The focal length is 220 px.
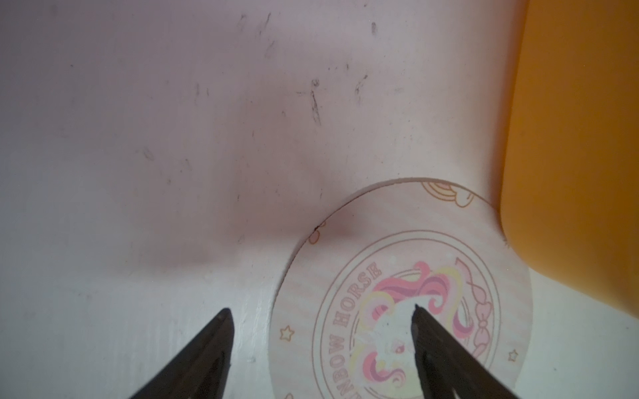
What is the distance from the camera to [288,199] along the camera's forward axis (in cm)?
12.2

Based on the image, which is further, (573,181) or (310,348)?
(310,348)

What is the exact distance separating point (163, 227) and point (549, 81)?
0.669ft

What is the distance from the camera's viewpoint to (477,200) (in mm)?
139

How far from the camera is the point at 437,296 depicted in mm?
141

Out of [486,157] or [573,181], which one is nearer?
[573,181]

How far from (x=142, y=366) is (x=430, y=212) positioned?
176mm

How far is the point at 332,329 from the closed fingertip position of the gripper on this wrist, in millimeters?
43

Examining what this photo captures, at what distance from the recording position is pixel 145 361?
116 millimetres

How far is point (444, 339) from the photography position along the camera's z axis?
7.4 cm

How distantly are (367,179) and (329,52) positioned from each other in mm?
67

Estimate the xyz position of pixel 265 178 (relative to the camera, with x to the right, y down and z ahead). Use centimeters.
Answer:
(-2.9, -0.9, 11.9)

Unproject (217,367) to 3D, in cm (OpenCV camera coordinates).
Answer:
(-3.8, 6.0, 8.3)

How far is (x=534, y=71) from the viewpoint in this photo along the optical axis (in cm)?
11.9

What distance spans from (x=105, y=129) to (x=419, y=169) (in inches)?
6.43

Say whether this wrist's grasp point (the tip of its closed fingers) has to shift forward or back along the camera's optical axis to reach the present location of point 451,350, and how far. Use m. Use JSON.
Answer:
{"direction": "back", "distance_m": 0.025}

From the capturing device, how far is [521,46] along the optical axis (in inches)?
5.36

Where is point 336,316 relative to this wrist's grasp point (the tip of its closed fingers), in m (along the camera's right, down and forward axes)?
(0.010, 0.015, 0.036)

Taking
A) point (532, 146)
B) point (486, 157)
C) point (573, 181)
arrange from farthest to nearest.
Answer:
point (486, 157)
point (532, 146)
point (573, 181)

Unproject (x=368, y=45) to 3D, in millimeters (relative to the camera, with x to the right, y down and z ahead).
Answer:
(27, -78, 122)

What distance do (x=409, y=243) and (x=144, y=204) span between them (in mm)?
145

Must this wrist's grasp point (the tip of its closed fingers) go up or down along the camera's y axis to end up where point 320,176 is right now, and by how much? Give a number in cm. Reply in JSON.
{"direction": "up", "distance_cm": 6.1}

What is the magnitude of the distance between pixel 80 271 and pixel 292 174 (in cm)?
11.2

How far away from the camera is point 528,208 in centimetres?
11.7

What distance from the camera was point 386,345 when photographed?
0.14 meters

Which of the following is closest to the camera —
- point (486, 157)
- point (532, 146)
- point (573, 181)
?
point (573, 181)
